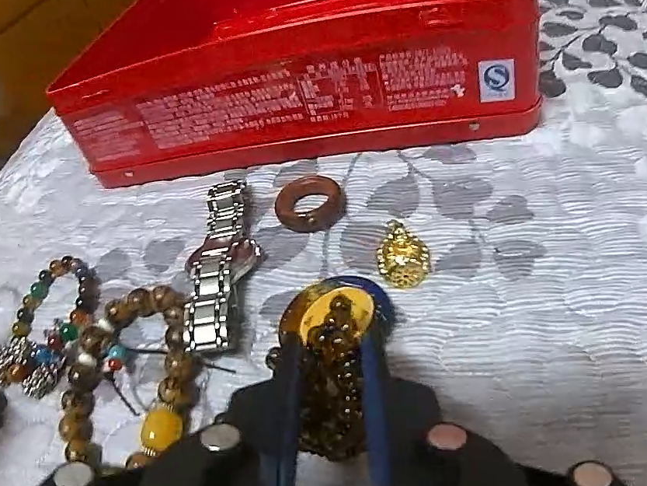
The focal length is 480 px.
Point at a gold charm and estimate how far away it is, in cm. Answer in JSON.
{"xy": [402, 260], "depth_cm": 17.1}
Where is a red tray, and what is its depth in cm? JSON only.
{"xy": [394, 28], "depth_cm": 17.3}
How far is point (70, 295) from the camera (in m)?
0.204
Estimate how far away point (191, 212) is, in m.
0.223
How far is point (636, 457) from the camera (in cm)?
10.3
